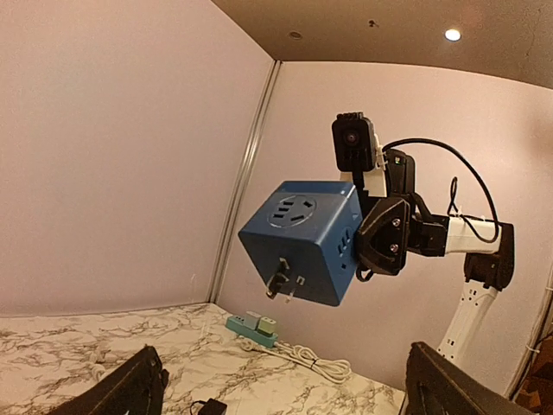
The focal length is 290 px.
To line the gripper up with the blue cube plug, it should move 0.7 cm right and 0.8 cm up.
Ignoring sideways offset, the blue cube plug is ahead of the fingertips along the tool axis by 7.6 cm.
